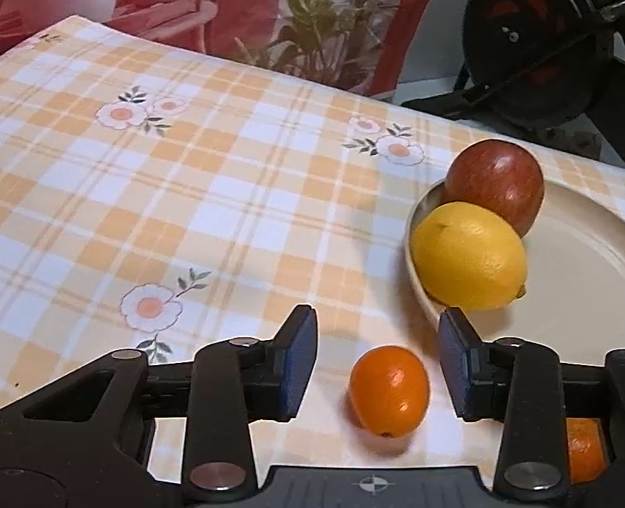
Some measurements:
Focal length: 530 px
(1) Which has the larger distance to the camera, the point at 156,444 or the point at 304,129? Tell me briefly.
Solution: The point at 304,129.
(2) The point at 156,444 and the point at 381,212: distance? Tell me briefly.
Solution: Roughly 8.0 inches.
(3) For this image, determine the depth of the point at 387,143. Tell me briefly.
Solution: 15.8 inches or so.
(4) Which one's nearer, the point at 381,212 or the point at 257,272? Tell me briefly.
Solution: The point at 257,272 is closest.
